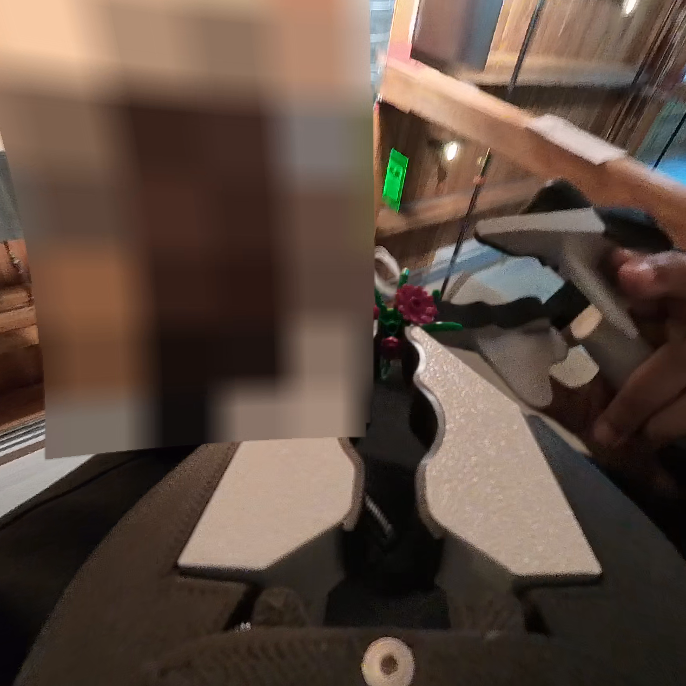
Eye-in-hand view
In camera coordinates, the point at (81,533) has a depth of 0.266 m.
The depth at the point at (472,384) is 0.099 m.
The estimated depth of the point at (78,558) from the camera is 0.253 m.
For the point at (73,523) versus the point at (326,556), the deeper object is the point at (73,523).
The estimated distance from the point at (666,299) to the point at (73,523) is 0.337 m.
The z-distance from the camera to the point at (666,299) is 0.175 m.
